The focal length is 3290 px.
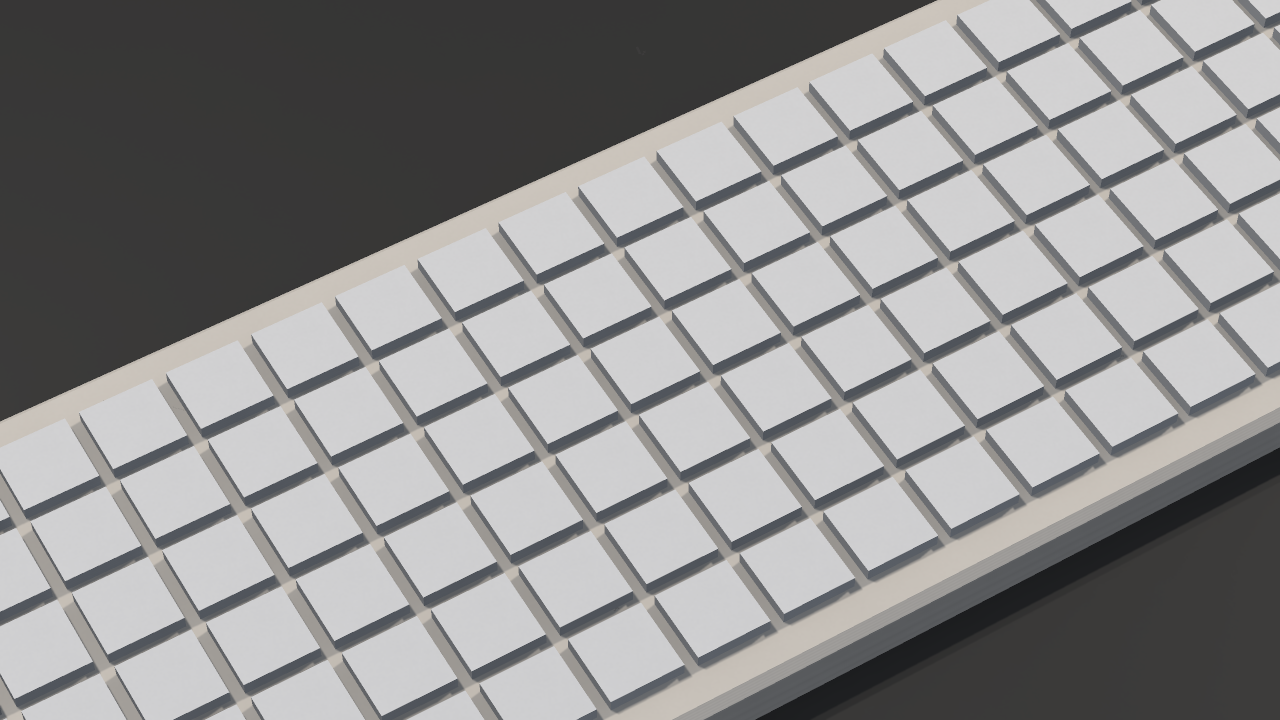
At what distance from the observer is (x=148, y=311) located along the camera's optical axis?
0.687 meters

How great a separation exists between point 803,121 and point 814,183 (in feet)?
0.056

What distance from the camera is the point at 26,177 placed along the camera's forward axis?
709 mm

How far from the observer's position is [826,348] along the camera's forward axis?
0.660m

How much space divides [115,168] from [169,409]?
81 millimetres

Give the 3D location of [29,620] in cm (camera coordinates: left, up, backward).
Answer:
(11.5, -4.9, -62.2)

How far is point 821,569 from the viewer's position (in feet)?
2.061

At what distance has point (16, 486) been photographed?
25.19 inches

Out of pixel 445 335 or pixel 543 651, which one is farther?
pixel 445 335

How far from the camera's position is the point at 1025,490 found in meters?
0.643

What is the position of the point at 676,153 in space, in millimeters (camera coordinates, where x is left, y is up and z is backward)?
(-8, 43, -691)

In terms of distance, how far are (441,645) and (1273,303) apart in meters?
0.184

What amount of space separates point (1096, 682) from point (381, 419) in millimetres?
149

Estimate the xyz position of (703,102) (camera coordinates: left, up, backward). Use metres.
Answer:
(-0.014, 0.056, -0.722)

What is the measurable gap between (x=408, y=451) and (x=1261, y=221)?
0.183 metres

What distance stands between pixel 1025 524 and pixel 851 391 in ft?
0.147

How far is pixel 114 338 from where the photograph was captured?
683mm

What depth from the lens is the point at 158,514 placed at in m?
0.636

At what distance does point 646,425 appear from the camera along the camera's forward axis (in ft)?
2.128
